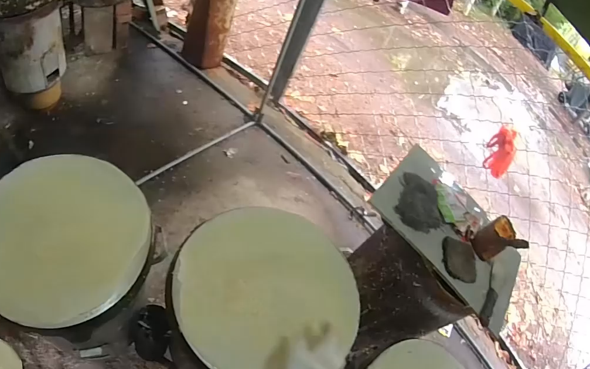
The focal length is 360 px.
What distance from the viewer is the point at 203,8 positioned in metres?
2.22

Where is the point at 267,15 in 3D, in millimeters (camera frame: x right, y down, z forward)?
(-209, -1860, 3647)

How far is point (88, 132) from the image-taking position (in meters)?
1.76

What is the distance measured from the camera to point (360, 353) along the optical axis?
78.0cm

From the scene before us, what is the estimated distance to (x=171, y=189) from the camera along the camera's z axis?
5.547 feet

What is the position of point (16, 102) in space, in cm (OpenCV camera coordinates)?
(-170.1, -61.0, 174.6)

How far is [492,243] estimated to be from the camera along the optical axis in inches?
32.52

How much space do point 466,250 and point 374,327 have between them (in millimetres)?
369

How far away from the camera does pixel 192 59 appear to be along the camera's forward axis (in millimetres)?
2338

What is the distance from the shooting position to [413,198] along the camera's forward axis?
86.4 cm

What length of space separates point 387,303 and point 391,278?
0.08 meters

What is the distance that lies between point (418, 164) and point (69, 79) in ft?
7.03

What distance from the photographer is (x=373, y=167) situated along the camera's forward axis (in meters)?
2.44

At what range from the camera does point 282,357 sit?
61.4 cm

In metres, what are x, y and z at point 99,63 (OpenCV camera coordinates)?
(-1.284, -0.890, 2.124)
